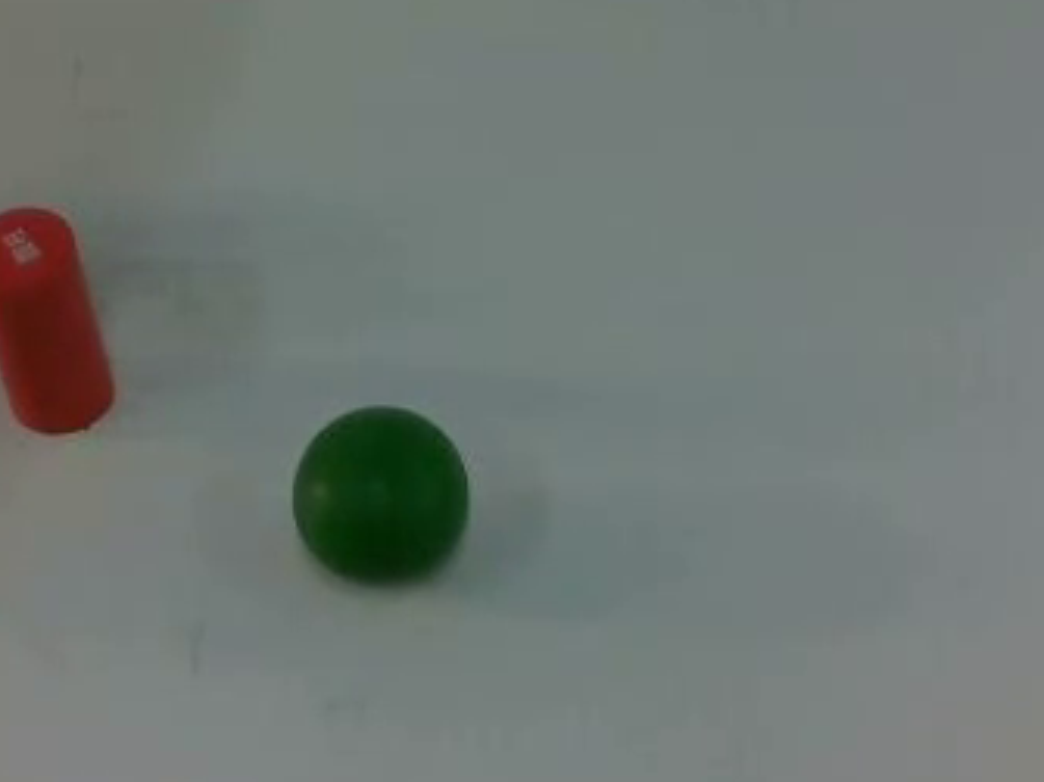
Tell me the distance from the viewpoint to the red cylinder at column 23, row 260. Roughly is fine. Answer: 0.47 meters
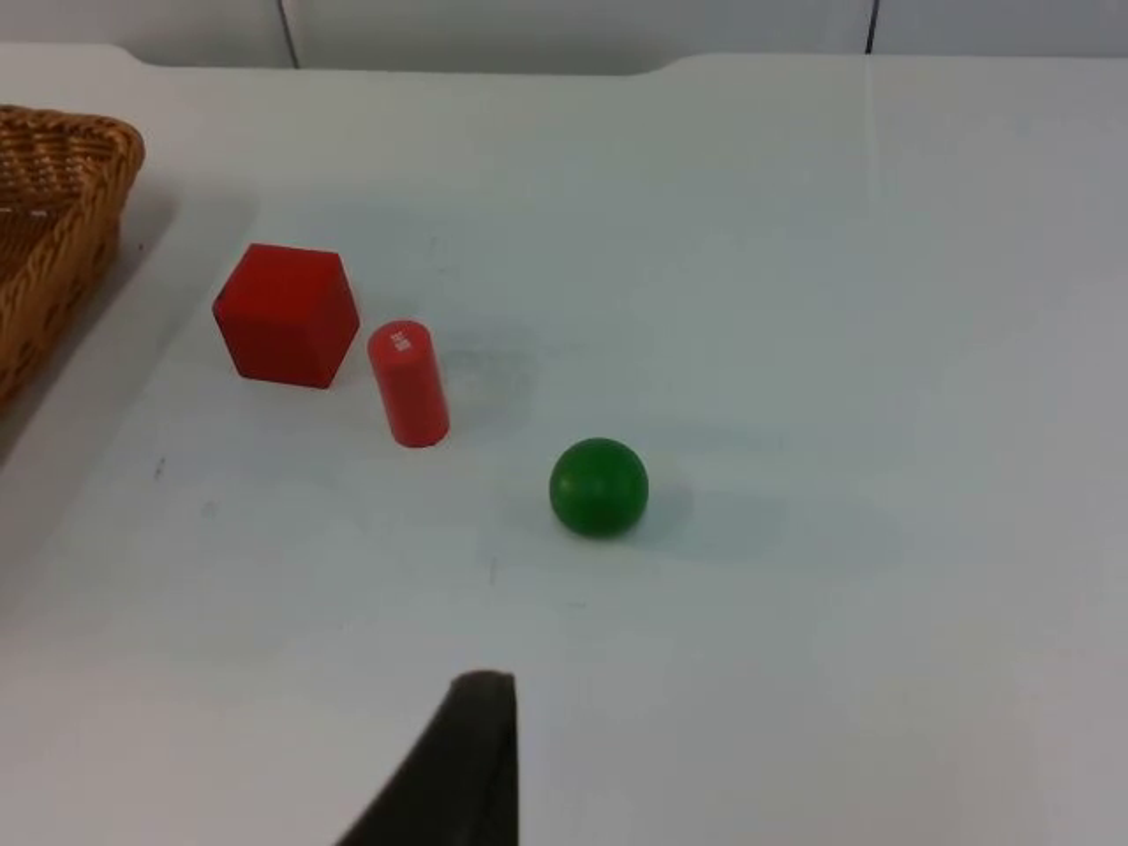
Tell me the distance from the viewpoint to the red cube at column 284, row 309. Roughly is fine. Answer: 0.51 meters
